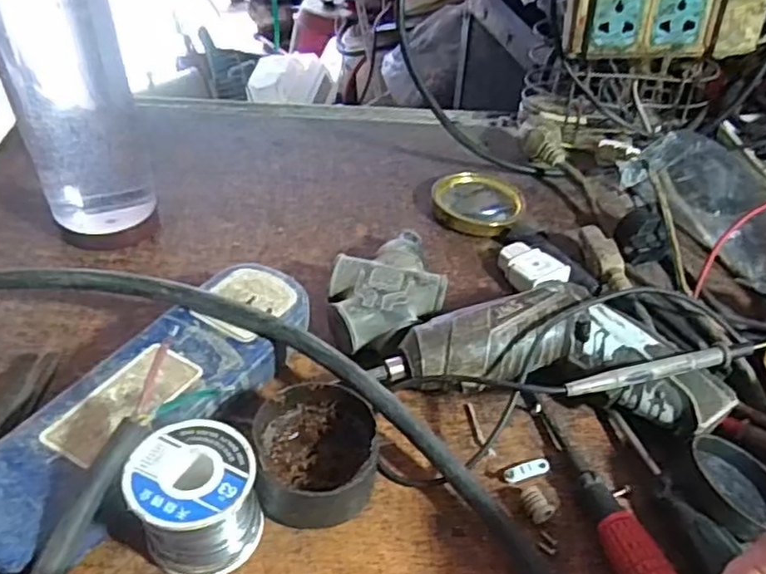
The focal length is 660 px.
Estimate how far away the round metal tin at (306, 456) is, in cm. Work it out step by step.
Opposite edges: (314, 382), (314, 529)
Physical size ≈ 7.1 cm
Size in the image = 529 − 382 = 147 px
Distance = focal length × physical size ÷ size in the image = 660 × 7.1 ÷ 147 = 31.9 cm
